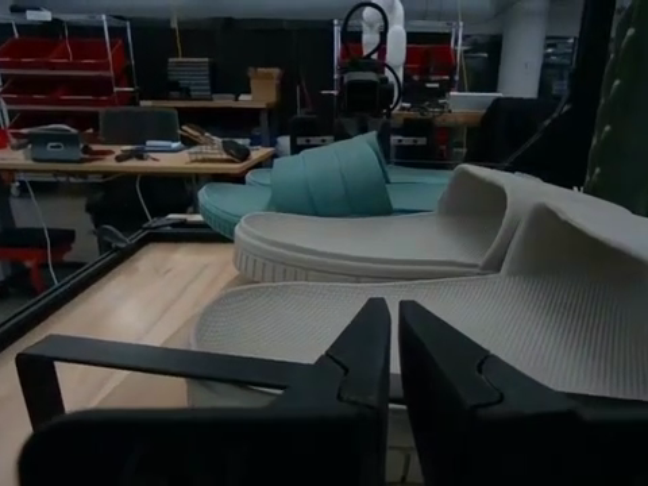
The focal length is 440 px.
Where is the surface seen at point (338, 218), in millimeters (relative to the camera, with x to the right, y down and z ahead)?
(10, -16, 288)

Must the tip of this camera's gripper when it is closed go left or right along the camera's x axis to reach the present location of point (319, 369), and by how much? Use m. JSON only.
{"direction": "left", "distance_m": 0.018}

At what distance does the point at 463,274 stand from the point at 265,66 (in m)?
5.41

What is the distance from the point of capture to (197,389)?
129mm

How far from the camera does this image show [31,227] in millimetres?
2778

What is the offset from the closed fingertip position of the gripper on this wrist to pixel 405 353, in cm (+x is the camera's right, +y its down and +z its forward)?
(0.1, 0.4, -1.2)

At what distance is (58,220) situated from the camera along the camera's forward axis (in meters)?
3.10

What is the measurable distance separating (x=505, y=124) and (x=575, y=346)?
8.019ft

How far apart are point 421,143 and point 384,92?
0.09 m

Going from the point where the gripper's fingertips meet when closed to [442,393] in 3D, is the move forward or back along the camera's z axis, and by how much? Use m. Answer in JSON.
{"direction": "back", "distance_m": 0.038}

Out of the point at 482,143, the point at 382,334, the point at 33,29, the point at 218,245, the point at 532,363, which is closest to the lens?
the point at 382,334

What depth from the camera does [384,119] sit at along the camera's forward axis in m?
0.56

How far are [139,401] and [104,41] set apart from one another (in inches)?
224.43

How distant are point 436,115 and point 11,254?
2.60m

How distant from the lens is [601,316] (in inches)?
5.61

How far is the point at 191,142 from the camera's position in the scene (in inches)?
113.65

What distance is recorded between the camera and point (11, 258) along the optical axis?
263.9cm

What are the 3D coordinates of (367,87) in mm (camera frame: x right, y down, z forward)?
(58, -204, 572)

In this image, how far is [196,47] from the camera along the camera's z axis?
5.07 meters

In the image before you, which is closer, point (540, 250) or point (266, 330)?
point (266, 330)

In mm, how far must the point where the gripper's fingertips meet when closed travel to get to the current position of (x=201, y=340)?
65

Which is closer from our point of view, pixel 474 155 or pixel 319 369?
pixel 319 369

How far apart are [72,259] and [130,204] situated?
629mm

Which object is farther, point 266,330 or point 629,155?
point 629,155

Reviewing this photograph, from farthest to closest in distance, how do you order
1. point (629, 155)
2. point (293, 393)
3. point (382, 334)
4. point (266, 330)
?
1. point (629, 155)
2. point (266, 330)
3. point (382, 334)
4. point (293, 393)

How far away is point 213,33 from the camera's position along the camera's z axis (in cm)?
504.1

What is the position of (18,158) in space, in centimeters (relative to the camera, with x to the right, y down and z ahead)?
(-156.5, -43.3, 234.3)
